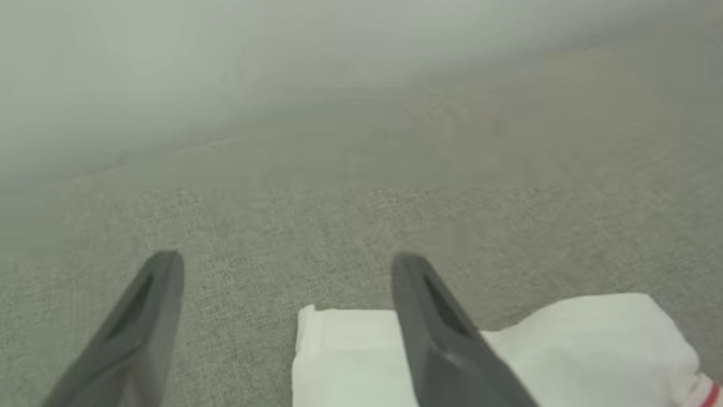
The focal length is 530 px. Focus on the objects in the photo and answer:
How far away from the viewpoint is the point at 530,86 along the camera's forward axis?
1.171 feet

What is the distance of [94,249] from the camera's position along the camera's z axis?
0.725ft

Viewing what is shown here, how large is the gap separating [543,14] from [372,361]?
404 mm

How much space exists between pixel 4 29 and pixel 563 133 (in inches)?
13.49

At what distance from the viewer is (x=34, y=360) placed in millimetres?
180

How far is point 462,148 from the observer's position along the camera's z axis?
306 mm

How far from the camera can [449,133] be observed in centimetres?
31.5

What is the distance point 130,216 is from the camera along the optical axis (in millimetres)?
238

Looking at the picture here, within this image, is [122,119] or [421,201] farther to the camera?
[122,119]

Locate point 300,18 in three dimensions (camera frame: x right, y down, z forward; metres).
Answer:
(-0.045, -0.135, 0.385)

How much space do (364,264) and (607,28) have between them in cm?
43.9

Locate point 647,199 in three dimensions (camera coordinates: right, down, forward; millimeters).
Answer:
(143, -2, 293)

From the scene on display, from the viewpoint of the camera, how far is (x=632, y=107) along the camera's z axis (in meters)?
0.36

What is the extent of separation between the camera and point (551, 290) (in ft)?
0.79

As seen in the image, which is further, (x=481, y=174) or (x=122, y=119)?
(x=122, y=119)

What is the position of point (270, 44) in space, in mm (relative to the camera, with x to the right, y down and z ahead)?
(-68, -119, 388)

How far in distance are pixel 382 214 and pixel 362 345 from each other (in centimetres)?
7.6

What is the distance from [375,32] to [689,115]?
0.714ft

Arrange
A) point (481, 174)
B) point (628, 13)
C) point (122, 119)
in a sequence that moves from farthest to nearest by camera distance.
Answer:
1. point (628, 13)
2. point (122, 119)
3. point (481, 174)

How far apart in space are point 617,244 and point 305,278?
149mm

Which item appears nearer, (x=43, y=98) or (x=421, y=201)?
(x=421, y=201)

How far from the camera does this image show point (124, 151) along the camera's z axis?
0.40 m

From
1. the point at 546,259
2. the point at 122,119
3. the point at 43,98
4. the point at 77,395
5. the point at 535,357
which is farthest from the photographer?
the point at 122,119
